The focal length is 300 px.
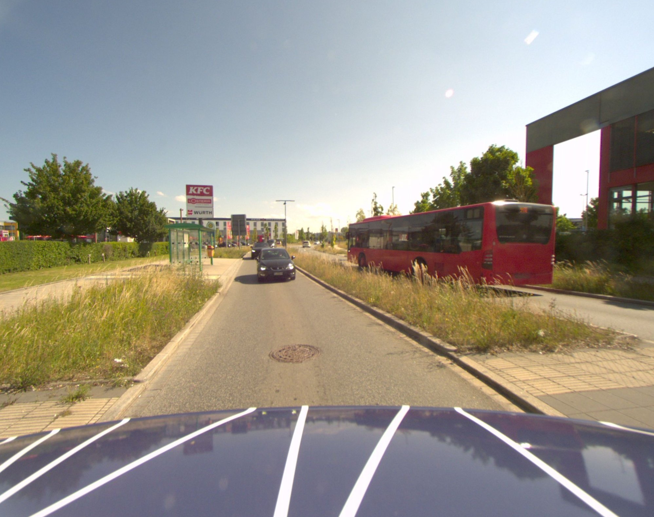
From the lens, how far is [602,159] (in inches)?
923

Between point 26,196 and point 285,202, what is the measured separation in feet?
87.0

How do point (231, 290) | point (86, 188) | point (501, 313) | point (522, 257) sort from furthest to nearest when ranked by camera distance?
point (86, 188) → point (231, 290) → point (522, 257) → point (501, 313)

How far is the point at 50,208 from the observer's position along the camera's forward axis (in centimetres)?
1529

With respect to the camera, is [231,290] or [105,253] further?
[105,253]

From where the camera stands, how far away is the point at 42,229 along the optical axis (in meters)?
15.4

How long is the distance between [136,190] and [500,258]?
2958 centimetres

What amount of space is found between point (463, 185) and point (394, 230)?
858 cm

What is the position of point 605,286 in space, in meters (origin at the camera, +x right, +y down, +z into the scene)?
(8.43, 0.84, 9.77)

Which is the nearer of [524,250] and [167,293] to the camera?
[167,293]

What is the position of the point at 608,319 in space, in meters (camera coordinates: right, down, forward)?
(6.17, 1.35, 7.07)

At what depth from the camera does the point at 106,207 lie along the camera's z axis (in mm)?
17741

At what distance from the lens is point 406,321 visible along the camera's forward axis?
5.91 meters

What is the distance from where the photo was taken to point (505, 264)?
845 cm

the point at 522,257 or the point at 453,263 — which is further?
the point at 453,263

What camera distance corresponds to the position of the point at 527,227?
27.4 feet

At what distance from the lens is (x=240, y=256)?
29.7 metres

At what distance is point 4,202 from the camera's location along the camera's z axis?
15707 millimetres

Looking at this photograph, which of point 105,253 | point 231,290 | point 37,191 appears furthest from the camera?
point 105,253

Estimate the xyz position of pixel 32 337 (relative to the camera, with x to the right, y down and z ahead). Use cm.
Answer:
(-484, 130, 453)

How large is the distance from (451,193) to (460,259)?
20.6 metres

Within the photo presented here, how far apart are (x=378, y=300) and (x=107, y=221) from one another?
62.0ft

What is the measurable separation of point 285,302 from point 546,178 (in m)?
28.9
